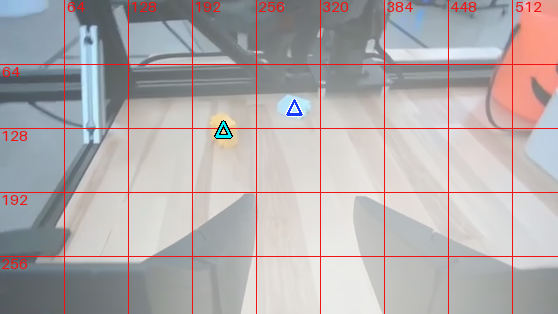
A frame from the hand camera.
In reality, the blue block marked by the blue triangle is 47 millimeters wide.
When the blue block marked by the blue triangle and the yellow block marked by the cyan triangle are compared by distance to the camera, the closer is the yellow block.
